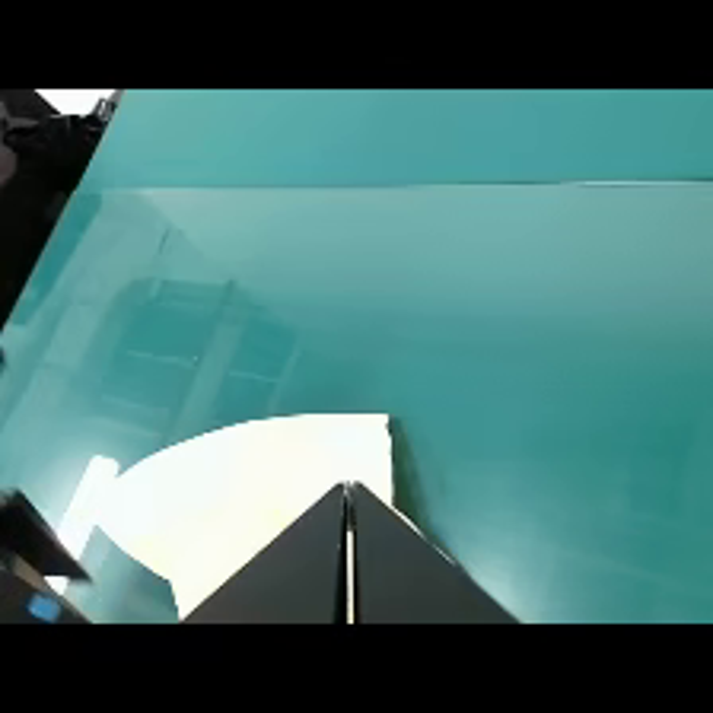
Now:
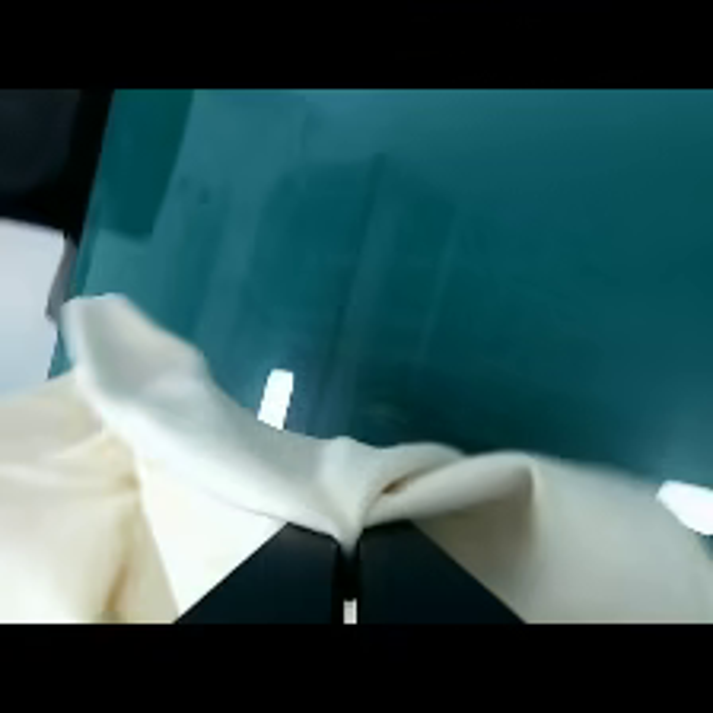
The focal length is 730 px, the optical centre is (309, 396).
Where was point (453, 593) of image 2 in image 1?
on the gripper
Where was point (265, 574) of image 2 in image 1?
on the gripper
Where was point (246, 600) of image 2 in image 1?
on the gripper
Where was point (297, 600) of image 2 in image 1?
on the gripper
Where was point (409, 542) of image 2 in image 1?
on the gripper
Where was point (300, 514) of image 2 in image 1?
moved
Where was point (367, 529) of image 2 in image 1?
on the gripper
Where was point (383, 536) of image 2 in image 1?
on the gripper
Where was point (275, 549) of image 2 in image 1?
on the gripper
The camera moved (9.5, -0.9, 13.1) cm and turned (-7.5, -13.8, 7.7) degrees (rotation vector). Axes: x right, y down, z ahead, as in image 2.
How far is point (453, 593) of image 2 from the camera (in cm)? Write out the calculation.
In image 1: it moves with the camera, so can't triangulate
Depth ≈ 11.3 cm
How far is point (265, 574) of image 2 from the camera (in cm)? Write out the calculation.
In image 1: it moves with the camera, so can't triangulate
Depth ≈ 11.8 cm
